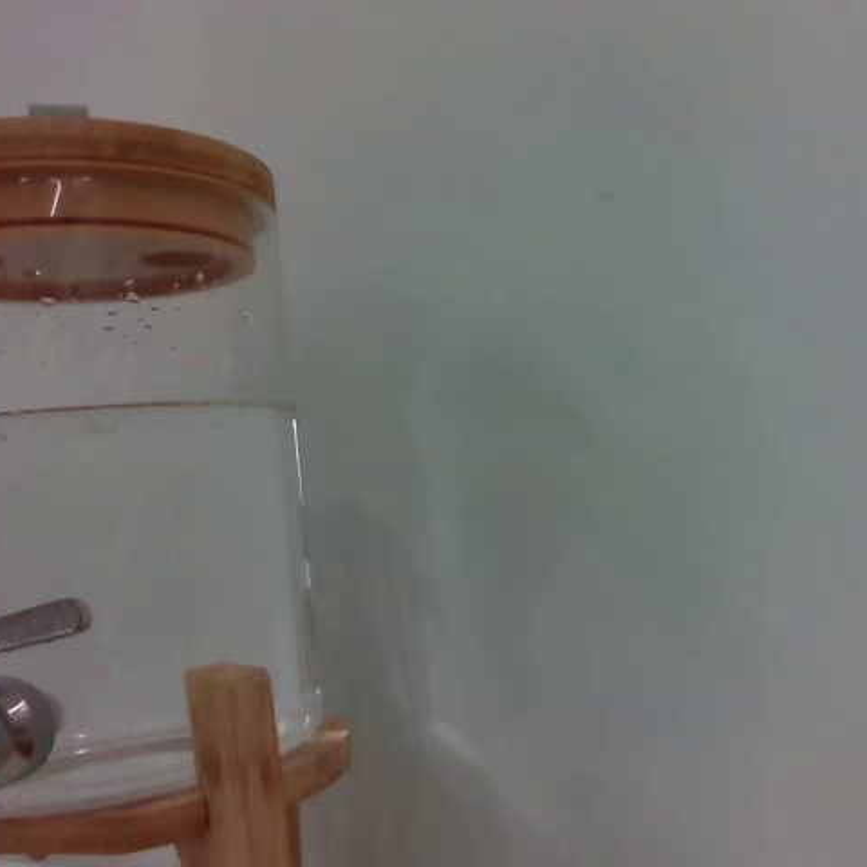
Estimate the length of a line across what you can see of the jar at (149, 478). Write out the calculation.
Real size ≈ 22.0 cm
Edge pixels: (149, 127), (149, 793)
Size in the image = 793 - 127 = 666 px
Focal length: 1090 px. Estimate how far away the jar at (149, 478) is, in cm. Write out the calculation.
Depth = focal length * real size / size in the image = 1090 * 22.0 / 666 = 36.0 cm
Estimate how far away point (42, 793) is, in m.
0.356
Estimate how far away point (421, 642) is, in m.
0.517
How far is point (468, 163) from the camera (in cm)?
49.5
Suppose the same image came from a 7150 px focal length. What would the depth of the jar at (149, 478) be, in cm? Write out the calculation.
Depth = focal length * real size / size in the image = 7150 * 22.0 / 666 = 236.2 cm
